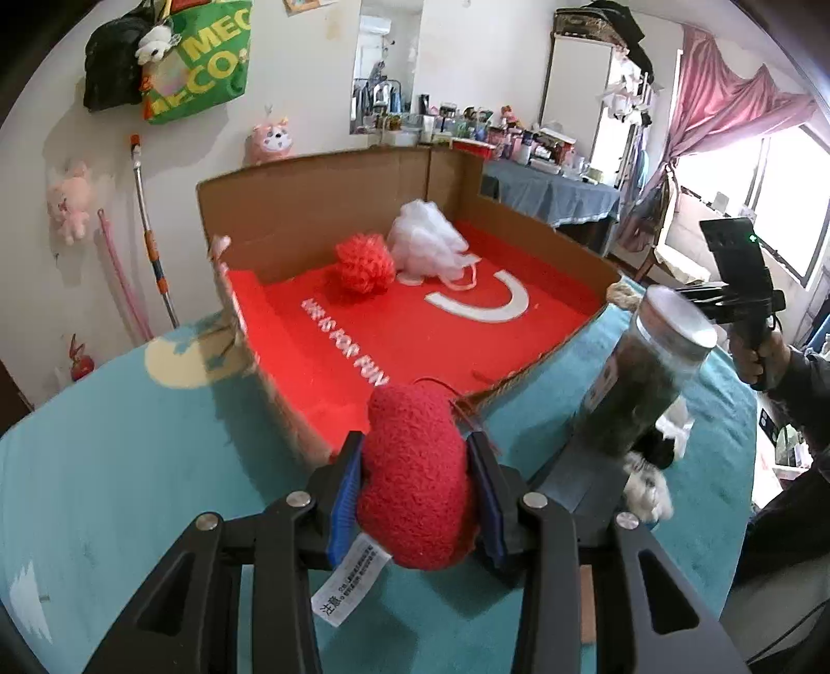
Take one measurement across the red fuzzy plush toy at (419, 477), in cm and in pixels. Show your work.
Physical size ~ 3.5 cm
Opposite edges: (363, 477), (469, 477)
Apparent size = 469 - 363 = 106 px
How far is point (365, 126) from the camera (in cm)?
102.7
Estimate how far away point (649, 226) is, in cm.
187.6
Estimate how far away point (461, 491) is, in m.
0.10
